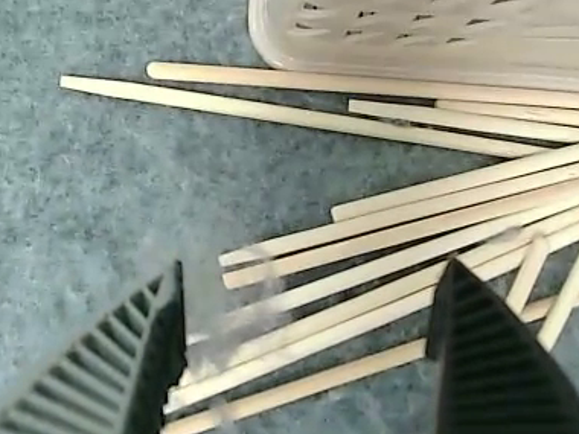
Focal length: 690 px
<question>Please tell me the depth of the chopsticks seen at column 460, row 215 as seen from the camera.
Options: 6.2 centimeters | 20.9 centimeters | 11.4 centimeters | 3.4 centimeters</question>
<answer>20.9 centimeters</answer>
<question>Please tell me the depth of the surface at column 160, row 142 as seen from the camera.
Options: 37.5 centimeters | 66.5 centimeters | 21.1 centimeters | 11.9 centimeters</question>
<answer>21.1 centimeters</answer>
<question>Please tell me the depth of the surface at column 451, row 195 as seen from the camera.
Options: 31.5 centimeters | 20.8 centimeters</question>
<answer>20.8 centimeters</answer>
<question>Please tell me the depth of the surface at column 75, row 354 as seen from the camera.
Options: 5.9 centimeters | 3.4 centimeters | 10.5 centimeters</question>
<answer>10.5 centimeters</answer>
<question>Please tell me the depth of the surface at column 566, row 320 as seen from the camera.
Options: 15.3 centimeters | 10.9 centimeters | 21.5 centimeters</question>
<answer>21.5 centimeters</answer>
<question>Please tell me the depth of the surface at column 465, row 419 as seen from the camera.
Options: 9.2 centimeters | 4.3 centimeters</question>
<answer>9.2 centimeters</answer>
